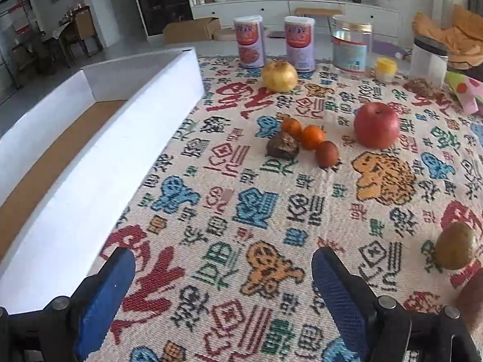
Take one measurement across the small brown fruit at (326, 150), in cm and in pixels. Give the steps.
True size ~ 3.3 cm
Opposite edges: (325, 140), (328, 168)
Apparent size = sqrt((328 - 325)**2 + (168 - 140)**2) = 28 px
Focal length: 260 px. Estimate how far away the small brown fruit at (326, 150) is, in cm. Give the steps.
Distance = focal length * true size / apparent size = 260 * 3.3 / 28 = 30.6 cm
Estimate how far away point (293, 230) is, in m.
0.245
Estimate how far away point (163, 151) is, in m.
0.371
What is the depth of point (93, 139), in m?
0.248
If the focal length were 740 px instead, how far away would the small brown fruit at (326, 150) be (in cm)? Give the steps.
Distance = focal length * true size / apparent size = 740 * 3.3 / 28 = 87.2 cm
